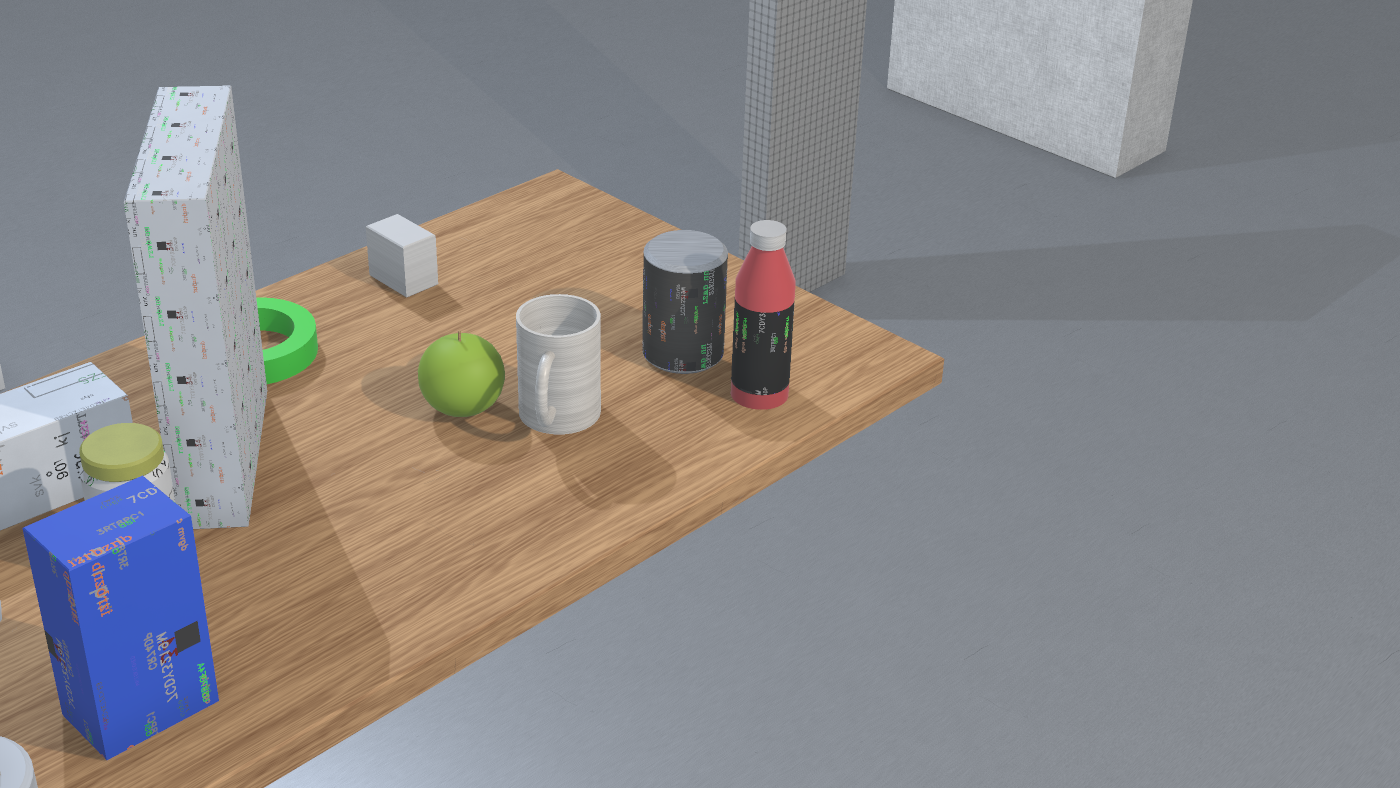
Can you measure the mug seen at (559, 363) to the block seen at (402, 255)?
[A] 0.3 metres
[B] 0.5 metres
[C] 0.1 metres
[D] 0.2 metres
A

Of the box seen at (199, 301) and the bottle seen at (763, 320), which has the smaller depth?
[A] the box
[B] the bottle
A

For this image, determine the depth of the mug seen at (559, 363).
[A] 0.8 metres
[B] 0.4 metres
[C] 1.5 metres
C

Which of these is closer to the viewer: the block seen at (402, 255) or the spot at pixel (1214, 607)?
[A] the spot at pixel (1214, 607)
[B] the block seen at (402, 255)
B

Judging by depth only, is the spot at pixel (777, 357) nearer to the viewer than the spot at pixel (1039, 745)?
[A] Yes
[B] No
A

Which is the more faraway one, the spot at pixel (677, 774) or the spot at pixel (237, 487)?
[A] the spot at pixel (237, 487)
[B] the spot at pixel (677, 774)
B

